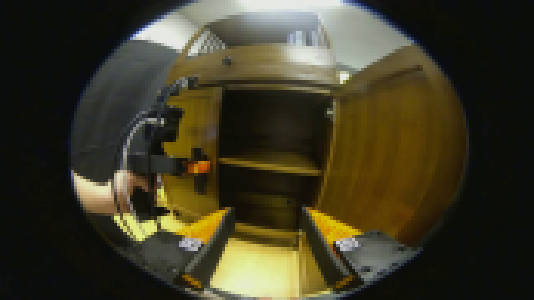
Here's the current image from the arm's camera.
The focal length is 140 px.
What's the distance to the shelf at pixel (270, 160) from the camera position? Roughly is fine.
0.36 meters.
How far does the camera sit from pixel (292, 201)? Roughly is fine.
0.61 meters.
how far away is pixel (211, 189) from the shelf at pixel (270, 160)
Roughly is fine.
0.20 meters.
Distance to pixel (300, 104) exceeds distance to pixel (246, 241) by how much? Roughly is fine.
0.15 meters.
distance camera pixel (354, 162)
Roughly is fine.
0.16 meters.
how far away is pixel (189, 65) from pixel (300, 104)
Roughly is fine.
0.50 meters.
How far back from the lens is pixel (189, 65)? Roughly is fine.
0.29 meters.
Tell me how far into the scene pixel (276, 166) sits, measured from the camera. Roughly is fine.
0.32 meters.
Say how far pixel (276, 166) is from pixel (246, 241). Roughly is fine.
0.39 meters.
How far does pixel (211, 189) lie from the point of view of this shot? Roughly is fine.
0.35 meters.
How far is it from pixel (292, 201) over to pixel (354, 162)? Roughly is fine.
0.52 meters.
